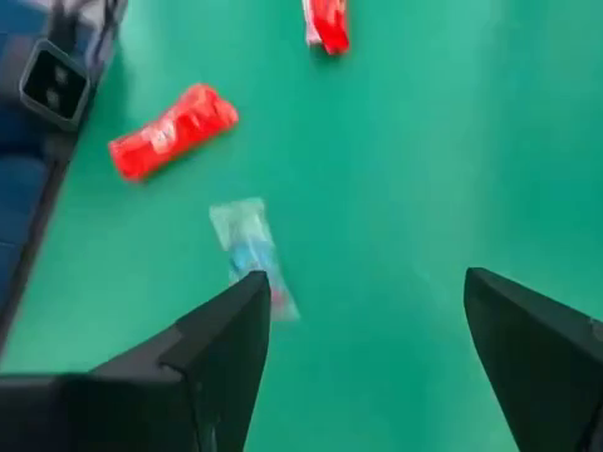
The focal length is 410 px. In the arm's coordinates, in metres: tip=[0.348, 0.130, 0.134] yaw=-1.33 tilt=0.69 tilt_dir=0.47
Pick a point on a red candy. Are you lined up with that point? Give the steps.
Red candy: pixel (201, 114)
Where the gripper would land if lowered vertically: (387, 327)
Offset right in the picture ≈ -0.115 m
Offset up in the picture ≈ 0.135 m
Picture right, in the arm's axes = (cos(yaw), sin(yaw)) = (cos(-1.33), sin(-1.33)) = (0.238, -0.971)
Picture up, in the arm's axes = (-sin(yaw), cos(yaw)) = (0.971, 0.238)
Move = offset right × picture right + offset up × picture up = -0.115 × (0.238, -0.971) + 0.135 × (0.971, 0.238) = (0.104, 0.144) m
Target = tip + move = (0.348, 0.130) + (0.104, 0.144) = (0.452, 0.274) m
Length of the move = √(0.104² + 0.144²) = 0.178 m
Lined up (within 0.02 m)? 0.178 ≥ 0.02, so no
